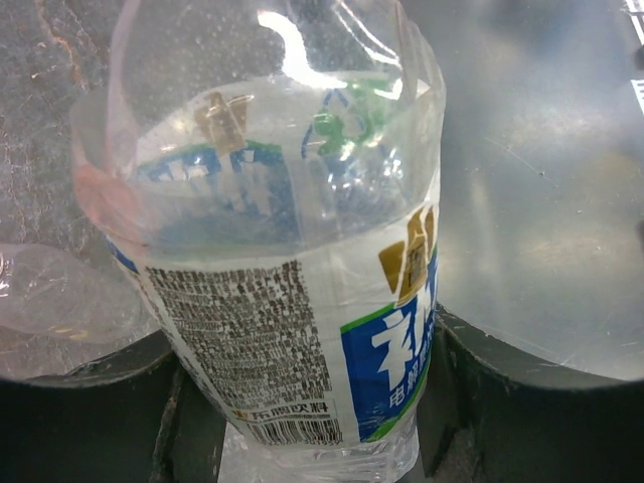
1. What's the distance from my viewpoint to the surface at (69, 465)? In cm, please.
approx. 6 centimetres
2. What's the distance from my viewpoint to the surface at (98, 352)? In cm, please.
approx. 40 centimetres
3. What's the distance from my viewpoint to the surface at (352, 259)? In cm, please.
approx. 6 centimetres
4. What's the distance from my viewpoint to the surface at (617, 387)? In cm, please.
approx. 4 centimetres
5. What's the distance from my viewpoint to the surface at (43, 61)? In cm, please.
approx. 49 centimetres
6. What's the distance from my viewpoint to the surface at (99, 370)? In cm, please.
approx. 7 centimetres
